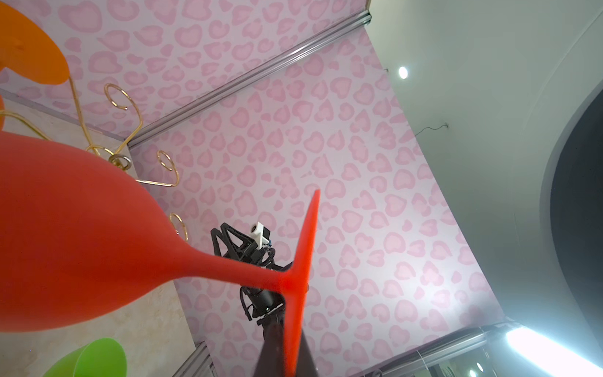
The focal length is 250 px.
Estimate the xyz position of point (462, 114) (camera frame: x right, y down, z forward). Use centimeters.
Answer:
(134.8, -57.9, 220.9)

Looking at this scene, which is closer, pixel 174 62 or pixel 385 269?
pixel 174 62

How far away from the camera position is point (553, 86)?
151.9 cm

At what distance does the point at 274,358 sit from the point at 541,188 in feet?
7.972

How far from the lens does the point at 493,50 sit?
1.744m

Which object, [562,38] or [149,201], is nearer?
[149,201]

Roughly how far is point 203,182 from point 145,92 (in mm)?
316

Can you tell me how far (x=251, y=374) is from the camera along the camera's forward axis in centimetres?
80.3

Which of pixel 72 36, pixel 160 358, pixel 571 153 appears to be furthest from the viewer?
pixel 571 153

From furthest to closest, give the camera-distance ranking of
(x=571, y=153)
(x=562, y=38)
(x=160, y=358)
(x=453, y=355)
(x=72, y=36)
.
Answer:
1. (x=571, y=153)
2. (x=562, y=38)
3. (x=453, y=355)
4. (x=160, y=358)
5. (x=72, y=36)

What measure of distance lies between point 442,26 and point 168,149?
2200 millimetres

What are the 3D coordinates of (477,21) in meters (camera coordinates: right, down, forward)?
(1.159, -1.034, 1.761)

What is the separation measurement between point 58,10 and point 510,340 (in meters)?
1.240

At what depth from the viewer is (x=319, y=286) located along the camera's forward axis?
831mm

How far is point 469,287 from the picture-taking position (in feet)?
2.644

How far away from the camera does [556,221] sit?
1.940 meters

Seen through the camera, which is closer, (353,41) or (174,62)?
(174,62)

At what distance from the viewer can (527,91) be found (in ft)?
5.437

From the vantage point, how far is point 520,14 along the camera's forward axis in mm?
1522

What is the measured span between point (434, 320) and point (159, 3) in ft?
3.600

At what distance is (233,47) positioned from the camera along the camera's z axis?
2.425 feet

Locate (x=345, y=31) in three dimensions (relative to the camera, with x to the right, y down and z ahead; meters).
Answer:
(0.145, -0.500, 0.874)

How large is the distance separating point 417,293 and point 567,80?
4.918ft
